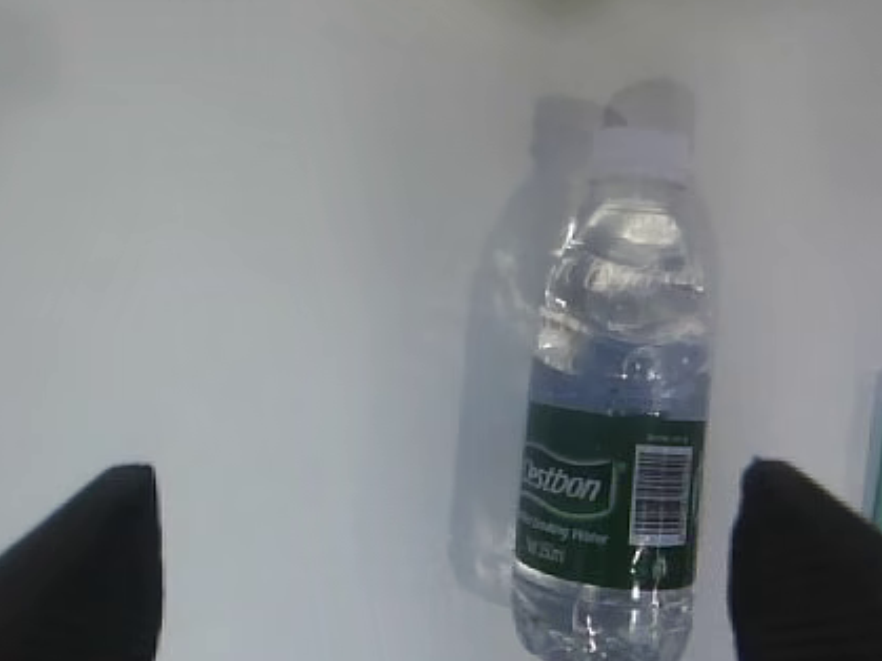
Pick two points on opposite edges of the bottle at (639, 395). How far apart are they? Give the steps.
True span ≈ 5.7 cm
Edges: (531, 387), (707, 401)
Apparent span = √((707 − 531)² + (401 − 387)²) = 177 px
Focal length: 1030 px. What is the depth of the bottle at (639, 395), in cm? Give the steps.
Depth = focal length × true span ÷ apparent span = 1030 × 5.7 ÷ 177 = 33.2 cm
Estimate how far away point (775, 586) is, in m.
0.106
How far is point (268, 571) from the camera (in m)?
0.370
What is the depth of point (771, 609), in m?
0.107
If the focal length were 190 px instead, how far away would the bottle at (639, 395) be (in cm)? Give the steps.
Depth = focal length × true span ÷ apparent span = 190 × 5.7 ÷ 177 = 6.1 cm
